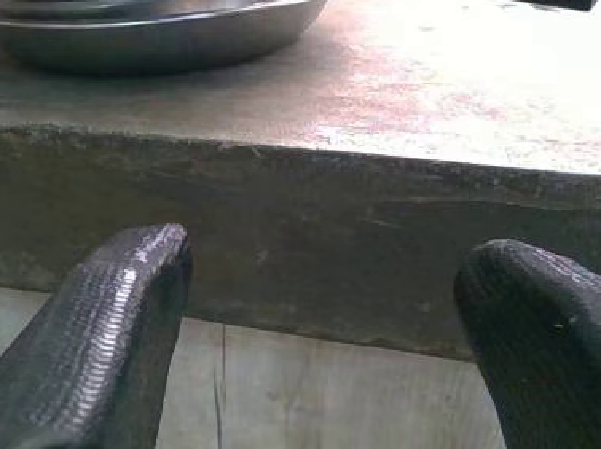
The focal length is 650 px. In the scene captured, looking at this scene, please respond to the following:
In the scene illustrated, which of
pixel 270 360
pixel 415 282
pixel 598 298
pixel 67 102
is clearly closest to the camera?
pixel 598 298

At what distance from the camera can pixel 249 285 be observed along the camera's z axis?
0.230m

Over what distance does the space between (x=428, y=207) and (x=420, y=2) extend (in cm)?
22.0

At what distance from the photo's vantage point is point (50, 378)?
0.062 metres

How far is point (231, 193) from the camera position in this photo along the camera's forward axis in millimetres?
212

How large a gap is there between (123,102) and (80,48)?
27 mm

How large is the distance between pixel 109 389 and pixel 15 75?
24.4 cm

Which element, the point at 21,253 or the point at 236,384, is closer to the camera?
the point at 21,253

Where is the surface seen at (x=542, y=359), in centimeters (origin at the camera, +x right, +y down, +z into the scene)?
(2.9, 1.6, 7.9)

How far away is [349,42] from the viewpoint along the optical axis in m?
0.306

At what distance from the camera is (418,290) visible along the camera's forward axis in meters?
0.213

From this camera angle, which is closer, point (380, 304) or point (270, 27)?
point (380, 304)

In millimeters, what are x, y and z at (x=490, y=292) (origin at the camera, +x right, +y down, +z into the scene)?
(27, 10, 95)

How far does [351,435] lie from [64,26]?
8.17 inches

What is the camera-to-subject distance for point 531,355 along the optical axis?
0.082m

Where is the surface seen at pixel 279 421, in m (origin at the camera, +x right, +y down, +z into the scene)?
(-0.009, 0.089, 0.299)

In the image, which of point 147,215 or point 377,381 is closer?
point 147,215

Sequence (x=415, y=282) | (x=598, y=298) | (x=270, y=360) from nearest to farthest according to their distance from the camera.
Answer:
1. (x=598, y=298)
2. (x=415, y=282)
3. (x=270, y=360)

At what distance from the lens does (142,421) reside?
0.241 ft

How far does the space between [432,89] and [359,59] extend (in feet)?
0.155

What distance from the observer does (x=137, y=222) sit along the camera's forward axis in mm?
228

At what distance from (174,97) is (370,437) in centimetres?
16.8

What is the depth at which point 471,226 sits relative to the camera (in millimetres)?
196
